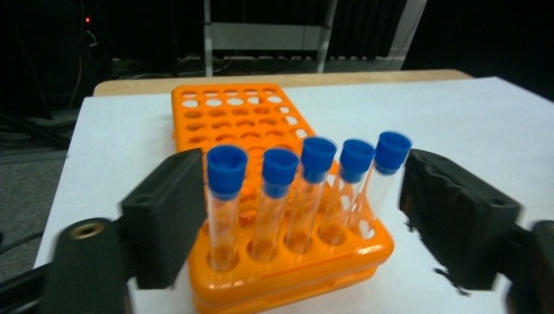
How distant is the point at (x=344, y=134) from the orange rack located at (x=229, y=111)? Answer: Roughly 0.16 metres.
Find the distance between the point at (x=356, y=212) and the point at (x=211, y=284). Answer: ~0.09 metres
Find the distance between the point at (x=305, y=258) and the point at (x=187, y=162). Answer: They're about 0.10 metres apart.
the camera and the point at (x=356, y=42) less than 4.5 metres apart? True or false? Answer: true
